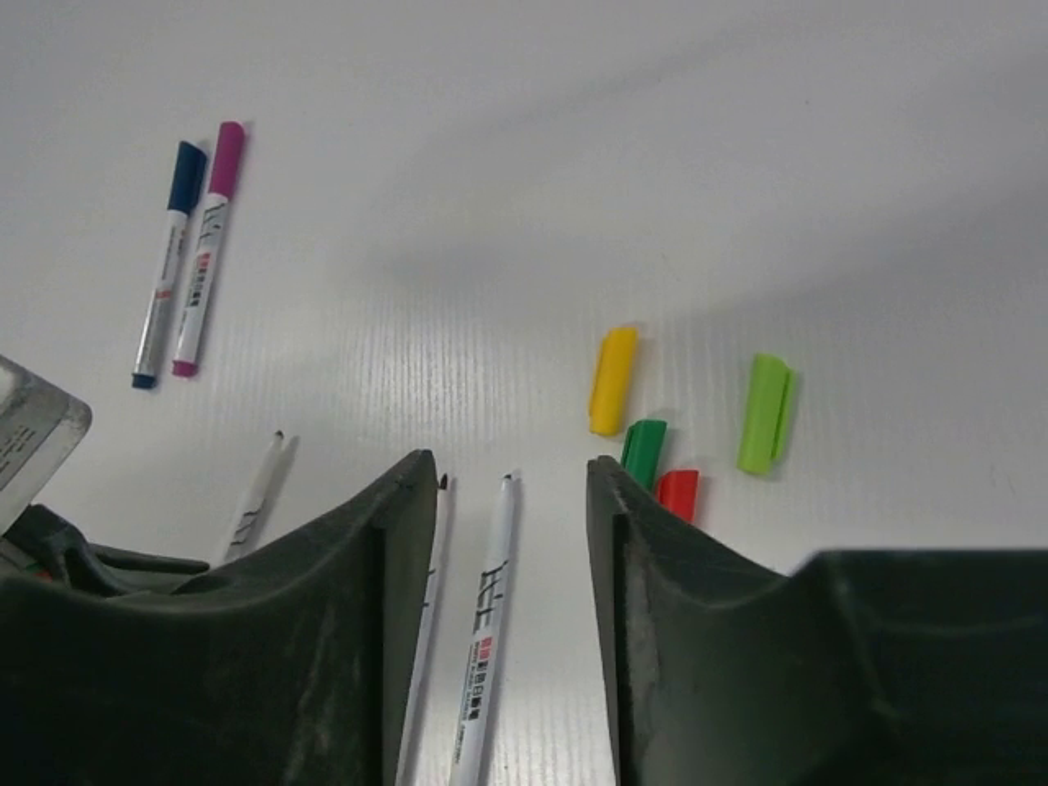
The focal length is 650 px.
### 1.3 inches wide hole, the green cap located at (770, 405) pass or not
yes

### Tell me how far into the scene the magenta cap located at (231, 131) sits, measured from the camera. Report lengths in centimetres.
About 34.7 centimetres.

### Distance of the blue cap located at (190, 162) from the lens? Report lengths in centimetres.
Approximately 35.6 centimetres.

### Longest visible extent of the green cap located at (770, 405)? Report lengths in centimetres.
Looks like 4.1 centimetres.

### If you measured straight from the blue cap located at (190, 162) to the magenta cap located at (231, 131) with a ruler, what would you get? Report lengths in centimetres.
Roughly 3.2 centimetres in a straight line.

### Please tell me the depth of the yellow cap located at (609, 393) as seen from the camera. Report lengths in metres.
It's roughly 0.245 metres from the lens.

